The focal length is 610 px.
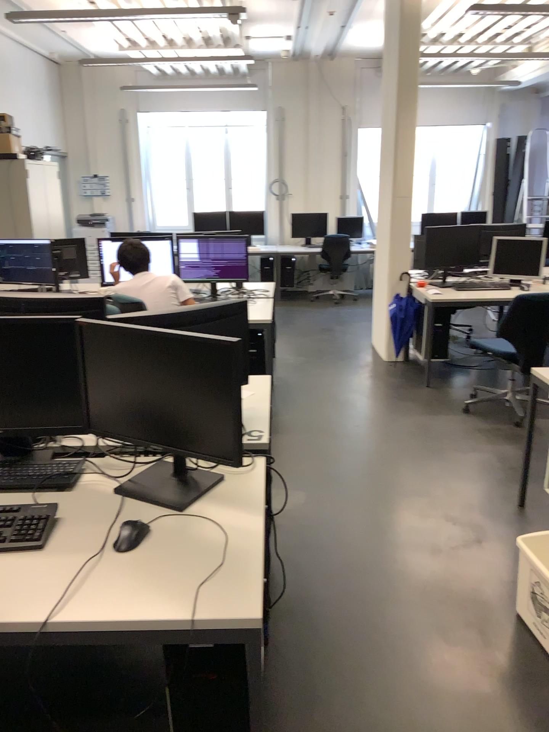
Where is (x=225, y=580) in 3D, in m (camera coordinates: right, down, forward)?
(-0.11, 0.51, 1.40)

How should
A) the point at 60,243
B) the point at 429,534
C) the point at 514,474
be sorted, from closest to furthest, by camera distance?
the point at 429,534
the point at 514,474
the point at 60,243

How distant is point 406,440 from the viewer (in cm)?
394

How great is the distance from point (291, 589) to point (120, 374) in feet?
4.06

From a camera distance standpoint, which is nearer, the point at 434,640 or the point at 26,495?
the point at 26,495

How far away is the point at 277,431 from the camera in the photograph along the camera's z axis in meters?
4.02

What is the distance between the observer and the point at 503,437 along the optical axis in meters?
3.97

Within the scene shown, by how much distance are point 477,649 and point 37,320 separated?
1866 millimetres

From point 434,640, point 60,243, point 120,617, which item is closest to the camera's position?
point 120,617

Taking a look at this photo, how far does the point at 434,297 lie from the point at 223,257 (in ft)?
5.63

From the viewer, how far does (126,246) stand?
4359mm

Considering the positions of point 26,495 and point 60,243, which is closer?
point 26,495

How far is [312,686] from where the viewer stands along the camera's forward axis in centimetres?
200

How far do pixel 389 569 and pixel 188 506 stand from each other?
1.25 meters

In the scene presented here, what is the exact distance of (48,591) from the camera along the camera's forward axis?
1354mm

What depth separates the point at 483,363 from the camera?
4805 mm

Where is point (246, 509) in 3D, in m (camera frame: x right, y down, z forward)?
(-0.08, 0.42, 1.70)

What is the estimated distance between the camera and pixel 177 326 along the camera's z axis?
6.04ft

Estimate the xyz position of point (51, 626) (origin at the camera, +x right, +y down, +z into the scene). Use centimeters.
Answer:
(-46, 56, 127)

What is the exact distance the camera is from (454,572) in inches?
101

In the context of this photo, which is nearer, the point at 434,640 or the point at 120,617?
the point at 120,617

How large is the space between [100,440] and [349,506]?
153 cm

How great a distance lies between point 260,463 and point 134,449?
42 centimetres
